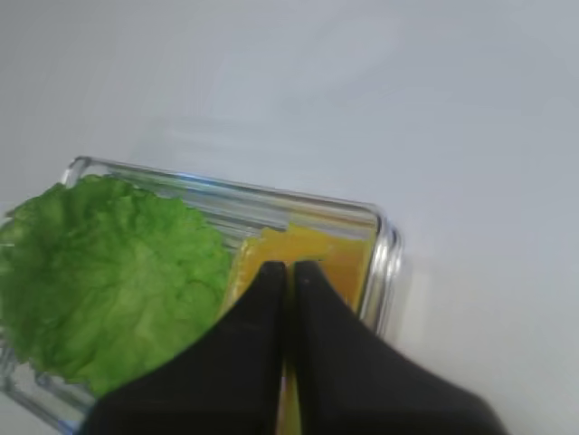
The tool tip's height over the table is 118 mm.
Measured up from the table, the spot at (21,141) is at 0 mm.
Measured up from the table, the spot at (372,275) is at 66 mm.
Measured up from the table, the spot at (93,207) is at 57 mm.
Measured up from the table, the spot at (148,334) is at 31 mm.
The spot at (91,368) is 36 mm above the table.
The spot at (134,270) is 33 mm above the table.
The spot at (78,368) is 41 mm above the table.
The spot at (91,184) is 62 mm above the table.
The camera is 229 mm above the table.
